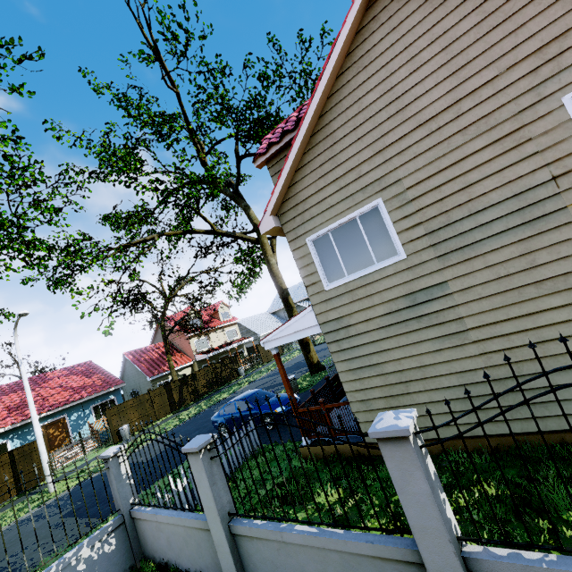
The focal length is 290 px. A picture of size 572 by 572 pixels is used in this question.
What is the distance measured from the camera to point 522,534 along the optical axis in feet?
12.4

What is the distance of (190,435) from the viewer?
15.6 m

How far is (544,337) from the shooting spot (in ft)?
16.0

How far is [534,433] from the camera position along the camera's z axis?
5098mm

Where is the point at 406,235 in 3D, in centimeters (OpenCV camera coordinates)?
(248, -104, 591)

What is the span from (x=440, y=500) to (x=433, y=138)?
18.9 ft

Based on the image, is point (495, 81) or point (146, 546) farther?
point (146, 546)

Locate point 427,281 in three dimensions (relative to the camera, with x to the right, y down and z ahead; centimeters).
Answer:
(286, -8, 577)

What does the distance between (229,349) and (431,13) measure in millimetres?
32671

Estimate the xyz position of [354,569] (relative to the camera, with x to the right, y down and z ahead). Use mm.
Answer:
(817, 3391, 3418)

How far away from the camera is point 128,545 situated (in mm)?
6168

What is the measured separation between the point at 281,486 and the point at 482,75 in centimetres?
953

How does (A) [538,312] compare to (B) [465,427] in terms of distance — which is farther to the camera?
(B) [465,427]

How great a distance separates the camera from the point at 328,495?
5992mm

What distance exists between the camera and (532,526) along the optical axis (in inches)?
148

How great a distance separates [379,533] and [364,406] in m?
2.45

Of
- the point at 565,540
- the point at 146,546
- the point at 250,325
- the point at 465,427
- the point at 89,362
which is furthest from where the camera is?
the point at 250,325

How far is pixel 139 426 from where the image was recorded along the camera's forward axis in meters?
21.7

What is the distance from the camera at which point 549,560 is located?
2.44 m

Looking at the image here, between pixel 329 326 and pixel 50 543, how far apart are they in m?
11.3

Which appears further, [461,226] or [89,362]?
[89,362]

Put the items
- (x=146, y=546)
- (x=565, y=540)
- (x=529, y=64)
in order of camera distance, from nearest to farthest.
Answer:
(x=565, y=540), (x=529, y=64), (x=146, y=546)

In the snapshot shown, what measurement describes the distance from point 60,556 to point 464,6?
15.7 metres
